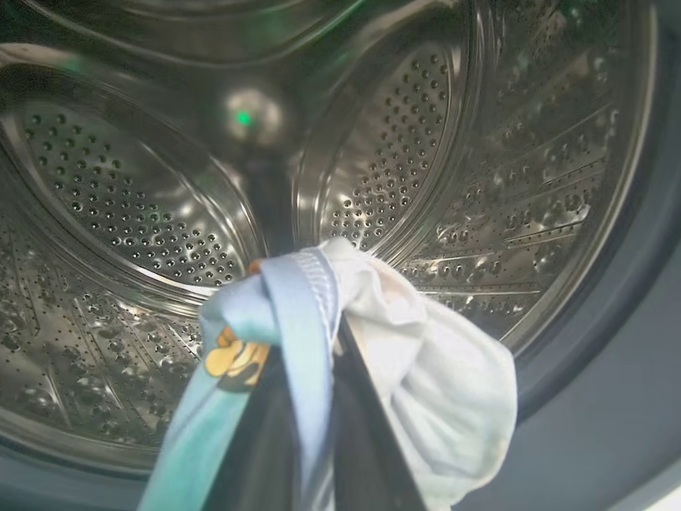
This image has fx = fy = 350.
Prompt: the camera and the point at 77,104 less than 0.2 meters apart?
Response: no

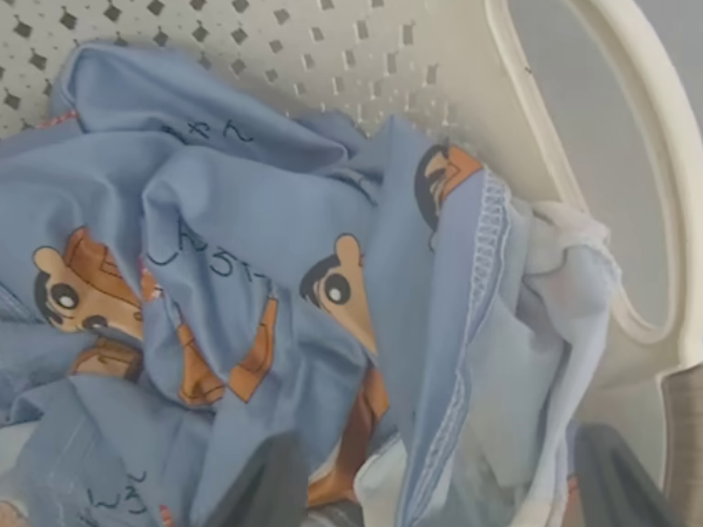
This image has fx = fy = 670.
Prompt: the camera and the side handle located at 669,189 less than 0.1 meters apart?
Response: no

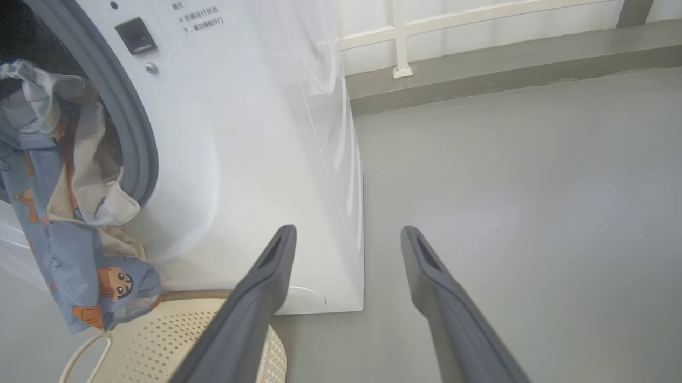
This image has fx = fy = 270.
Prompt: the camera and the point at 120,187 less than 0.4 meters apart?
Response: yes

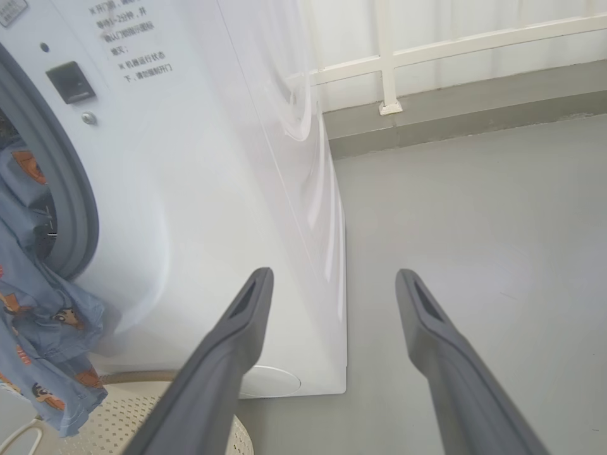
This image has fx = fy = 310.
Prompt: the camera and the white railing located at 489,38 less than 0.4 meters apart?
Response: no

